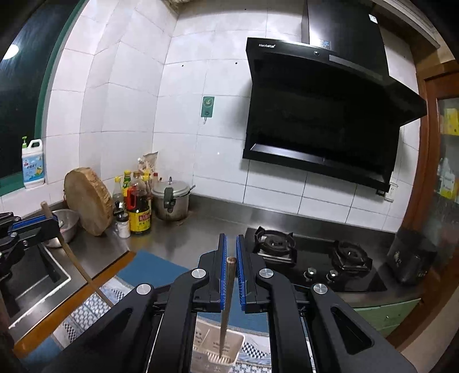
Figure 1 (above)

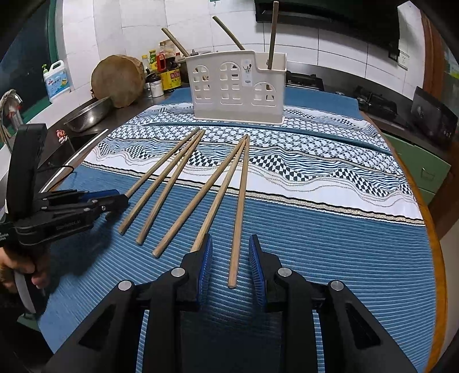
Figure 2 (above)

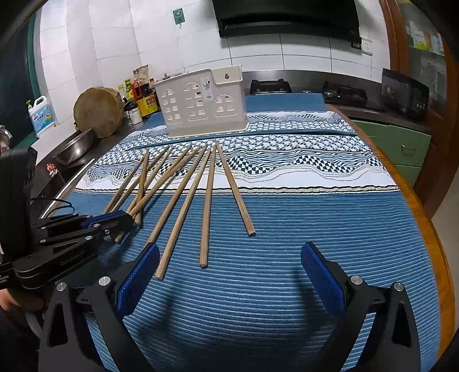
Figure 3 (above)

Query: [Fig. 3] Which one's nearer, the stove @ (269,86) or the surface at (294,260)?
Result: The surface at (294,260), it seems.
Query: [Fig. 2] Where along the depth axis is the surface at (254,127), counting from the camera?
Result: 313 mm from the camera.
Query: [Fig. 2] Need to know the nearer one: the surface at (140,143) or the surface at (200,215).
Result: The closer one is the surface at (200,215).
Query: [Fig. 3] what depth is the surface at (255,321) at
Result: Roughly 107 mm from the viewpoint.
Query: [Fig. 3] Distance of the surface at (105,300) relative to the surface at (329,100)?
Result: That's roughly 882 mm.
